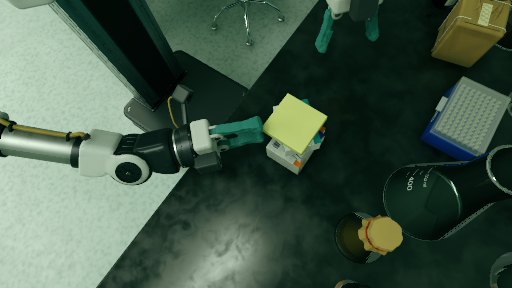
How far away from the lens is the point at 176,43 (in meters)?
1.70

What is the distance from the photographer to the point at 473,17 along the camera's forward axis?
1.708 feet

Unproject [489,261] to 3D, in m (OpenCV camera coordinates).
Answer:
(0.381, 0.192, 0.478)

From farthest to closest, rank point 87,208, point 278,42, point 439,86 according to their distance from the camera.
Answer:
point 278,42, point 87,208, point 439,86

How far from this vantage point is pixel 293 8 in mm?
1718

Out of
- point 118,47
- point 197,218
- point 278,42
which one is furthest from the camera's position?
point 278,42

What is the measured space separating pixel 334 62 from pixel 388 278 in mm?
424

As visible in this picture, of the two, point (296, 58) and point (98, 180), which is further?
point (98, 180)

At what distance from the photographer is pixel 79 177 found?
1464 millimetres

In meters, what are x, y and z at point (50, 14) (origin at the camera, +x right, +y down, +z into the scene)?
(-1.298, -0.818, 1.851)

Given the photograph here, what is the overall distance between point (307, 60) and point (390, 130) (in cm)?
22.5

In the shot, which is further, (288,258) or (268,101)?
(268,101)

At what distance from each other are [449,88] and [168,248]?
62.3 cm

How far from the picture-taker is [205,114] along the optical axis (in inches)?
49.30

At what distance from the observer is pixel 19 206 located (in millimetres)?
1437

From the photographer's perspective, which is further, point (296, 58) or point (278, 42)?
point (278, 42)

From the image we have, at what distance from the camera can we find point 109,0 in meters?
0.84

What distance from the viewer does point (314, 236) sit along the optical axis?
51.2 cm

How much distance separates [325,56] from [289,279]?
450 mm

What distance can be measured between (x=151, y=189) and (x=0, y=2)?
1715 mm

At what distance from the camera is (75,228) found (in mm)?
1379

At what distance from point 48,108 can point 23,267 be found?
813 millimetres

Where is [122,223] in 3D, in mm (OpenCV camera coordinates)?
(-624, 372, 1369)
